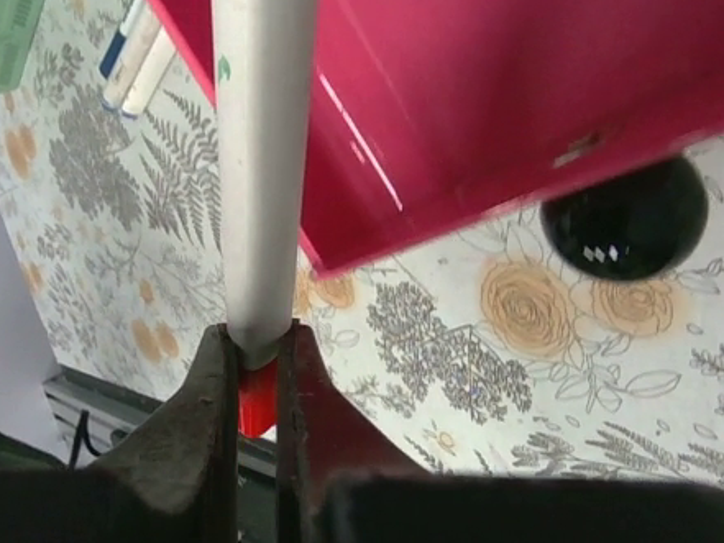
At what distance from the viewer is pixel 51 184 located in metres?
0.565

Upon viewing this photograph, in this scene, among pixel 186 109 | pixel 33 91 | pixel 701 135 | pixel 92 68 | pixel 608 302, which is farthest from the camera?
pixel 33 91

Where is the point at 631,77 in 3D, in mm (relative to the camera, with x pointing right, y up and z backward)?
(58, 42, -163)

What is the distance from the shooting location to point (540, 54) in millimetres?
173

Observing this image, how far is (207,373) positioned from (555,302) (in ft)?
0.602

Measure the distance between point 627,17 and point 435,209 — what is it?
6.0 centimetres

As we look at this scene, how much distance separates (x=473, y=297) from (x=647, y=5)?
154mm

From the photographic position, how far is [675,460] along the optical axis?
0.259 metres

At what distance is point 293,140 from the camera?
0.096 metres

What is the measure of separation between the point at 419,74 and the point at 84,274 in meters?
0.470

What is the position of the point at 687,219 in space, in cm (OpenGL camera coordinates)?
(6.0, 1.0, -14.2)

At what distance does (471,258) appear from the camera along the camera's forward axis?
0.938 feet

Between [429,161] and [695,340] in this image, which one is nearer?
[429,161]

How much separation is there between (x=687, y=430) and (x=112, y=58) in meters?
0.343

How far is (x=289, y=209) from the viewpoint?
0.347 ft

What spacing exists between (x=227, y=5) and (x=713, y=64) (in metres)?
0.112

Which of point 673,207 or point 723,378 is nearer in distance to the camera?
point 673,207

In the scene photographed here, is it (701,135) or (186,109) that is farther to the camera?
(186,109)

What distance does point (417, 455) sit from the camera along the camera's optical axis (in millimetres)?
358

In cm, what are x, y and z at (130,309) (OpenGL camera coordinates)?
(-18.3, -3.0, -54.4)

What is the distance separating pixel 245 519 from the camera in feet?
1.721

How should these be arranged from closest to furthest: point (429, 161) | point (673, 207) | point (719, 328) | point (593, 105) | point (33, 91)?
1. point (673, 207)
2. point (593, 105)
3. point (429, 161)
4. point (719, 328)
5. point (33, 91)

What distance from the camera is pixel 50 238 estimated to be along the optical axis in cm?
61.8
